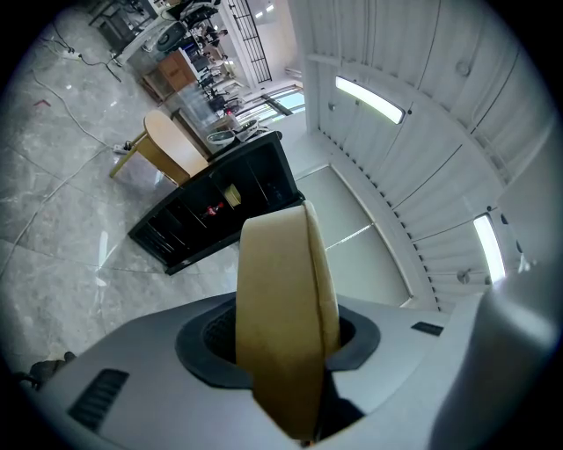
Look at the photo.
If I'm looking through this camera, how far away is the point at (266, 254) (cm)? About 9.9 centimetres.
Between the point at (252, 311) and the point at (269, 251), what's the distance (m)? About 0.046 metres.
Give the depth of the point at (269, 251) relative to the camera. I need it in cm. About 9.9 centimetres.
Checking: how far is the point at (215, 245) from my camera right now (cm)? About 68.2 centimetres.
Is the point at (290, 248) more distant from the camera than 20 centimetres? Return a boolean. False
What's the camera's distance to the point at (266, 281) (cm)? About 9.2 centimetres.
